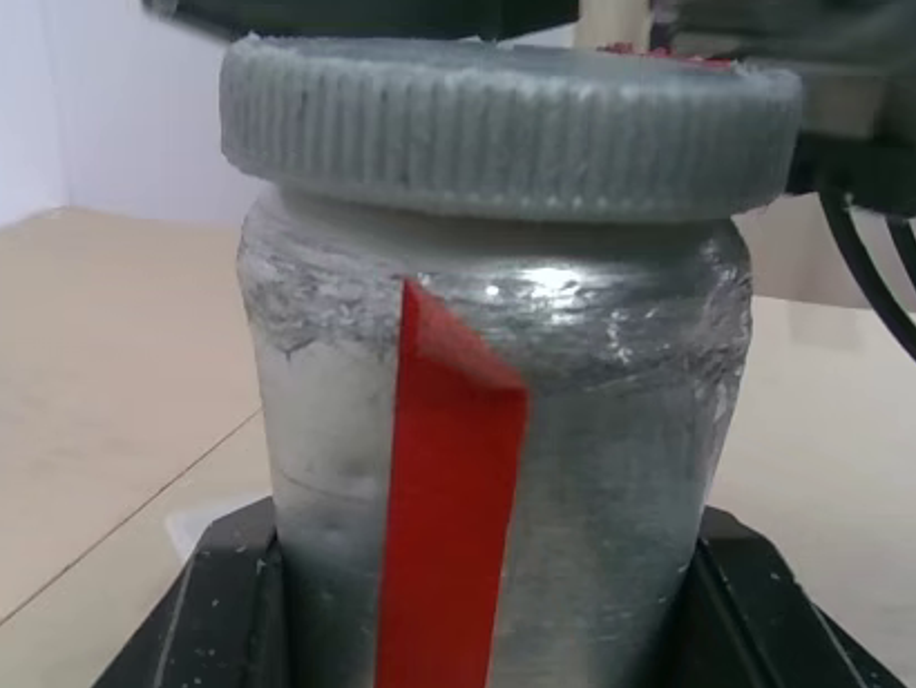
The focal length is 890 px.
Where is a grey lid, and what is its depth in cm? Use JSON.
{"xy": [459, 128], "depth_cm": 5.7}
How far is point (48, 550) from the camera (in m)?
0.34
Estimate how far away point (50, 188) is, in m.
0.82
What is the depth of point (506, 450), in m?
0.06
